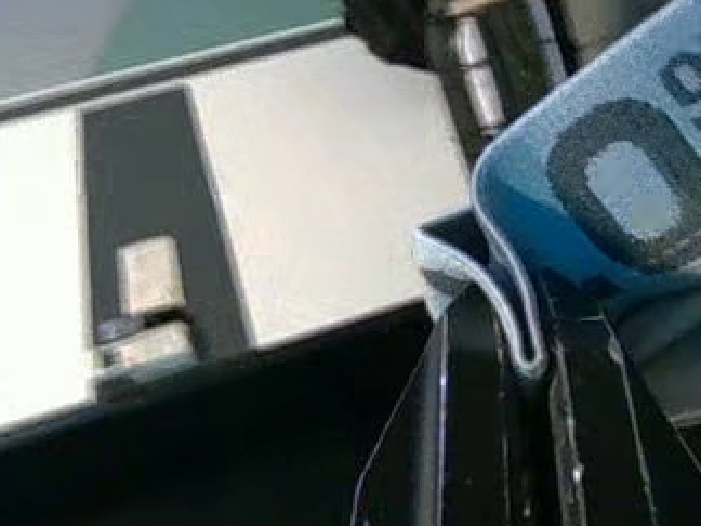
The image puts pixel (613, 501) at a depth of 0.070 m.
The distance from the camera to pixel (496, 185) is 0.103 m.
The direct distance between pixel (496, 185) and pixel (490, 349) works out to 0.024 m.
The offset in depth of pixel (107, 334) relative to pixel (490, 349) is 1.168 m.
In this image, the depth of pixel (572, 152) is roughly 0.107 m.
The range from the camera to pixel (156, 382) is 1.173 m.
